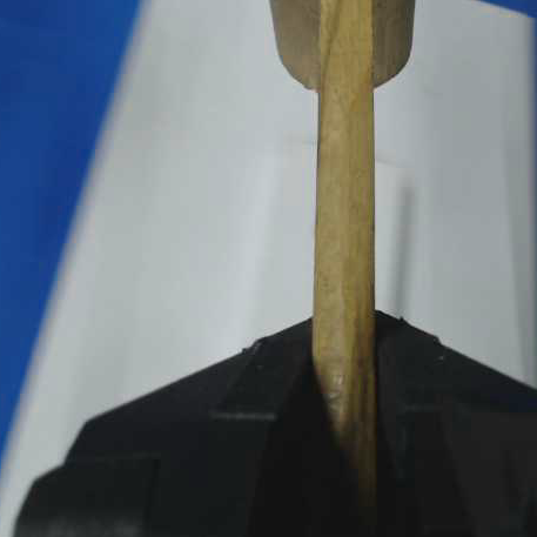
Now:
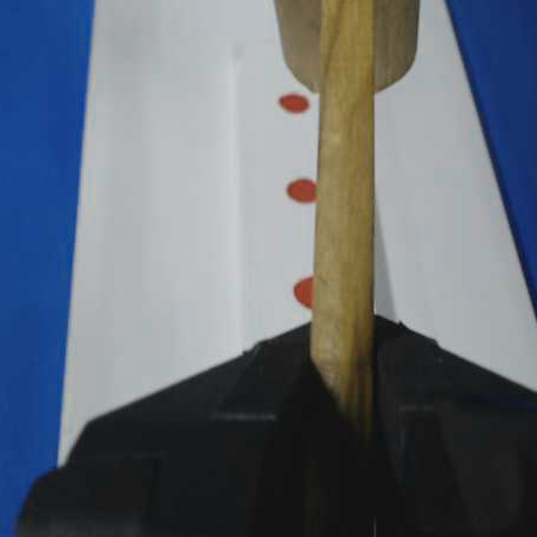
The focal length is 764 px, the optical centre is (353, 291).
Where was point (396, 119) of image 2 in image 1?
[439, 249]
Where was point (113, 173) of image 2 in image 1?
[94, 261]
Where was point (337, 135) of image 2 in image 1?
moved
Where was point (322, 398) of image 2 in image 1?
moved
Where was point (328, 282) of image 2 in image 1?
moved
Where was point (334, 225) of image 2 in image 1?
moved
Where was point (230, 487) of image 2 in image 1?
on the gripper
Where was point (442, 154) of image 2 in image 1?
[482, 308]
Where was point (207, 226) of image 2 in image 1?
[194, 358]
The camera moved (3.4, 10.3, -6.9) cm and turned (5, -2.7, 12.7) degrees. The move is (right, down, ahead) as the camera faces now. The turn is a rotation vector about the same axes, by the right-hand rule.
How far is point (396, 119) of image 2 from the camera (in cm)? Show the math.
In image 1: (439, 249)
Lens distortion: small
With the camera's turn undone = (439, 249) rotated by (-5, 2.7, -12.7) degrees = (471, 293)
Disparity in y = 293 − 119 = 174 px
Pixels from centre = 293 − 291 = 2 px
Depth = (focal length × move down − pixels from centre × move ahead) ÷ disparity = (764 × 10.3 − 2 × (-6.9)) ÷ 174 = (7869.2 − (-13.8)) ÷ 174 = 7883 ÷ 174 = 45.3 cm
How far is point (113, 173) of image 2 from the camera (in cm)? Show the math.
In image 1: (94, 261)
Lens distortion: small
With the camera's turn undone = (94, 261) rotated by (-5, 2.7, -12.7) degrees = (140, 380)
Disparity in y = 380 − 173 = 207 px
Pixels from centre = 380 − 291 = 89 px
Depth = (focal length × move down − pixels from centre × move ahead) ÷ disparity = (764 × 10.3 − 89 × (-6.9)) ÷ 207 = (7869.2 − (-614.1)) ÷ 207 = 8483.3 ÷ 207 = 41.0 cm
